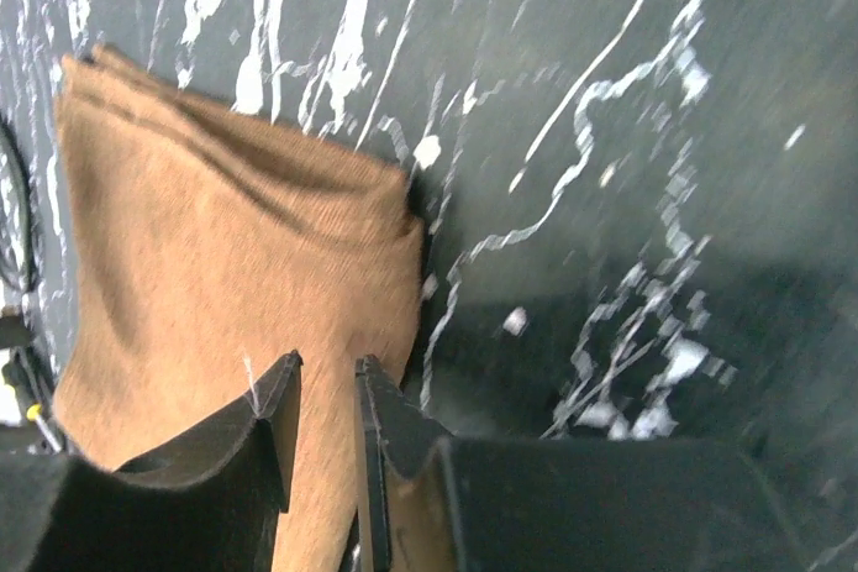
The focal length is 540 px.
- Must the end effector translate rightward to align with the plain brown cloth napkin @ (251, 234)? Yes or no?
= no
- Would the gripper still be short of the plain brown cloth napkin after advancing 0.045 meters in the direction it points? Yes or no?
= yes
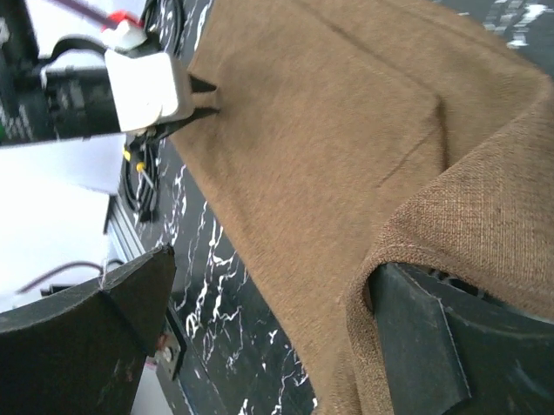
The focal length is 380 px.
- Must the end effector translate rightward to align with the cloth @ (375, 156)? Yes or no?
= yes
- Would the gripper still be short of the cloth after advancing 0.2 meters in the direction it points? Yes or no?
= no
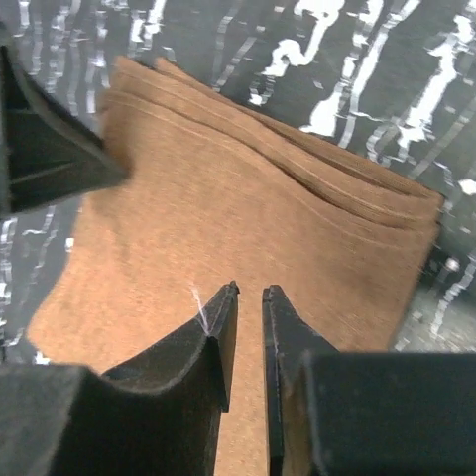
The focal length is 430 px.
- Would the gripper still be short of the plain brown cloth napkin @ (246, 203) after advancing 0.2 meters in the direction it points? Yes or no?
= no
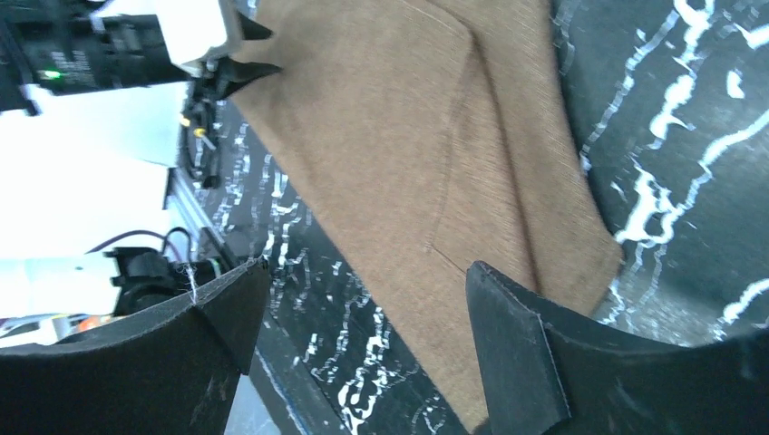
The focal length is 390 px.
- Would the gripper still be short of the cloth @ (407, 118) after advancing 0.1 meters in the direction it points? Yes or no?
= yes
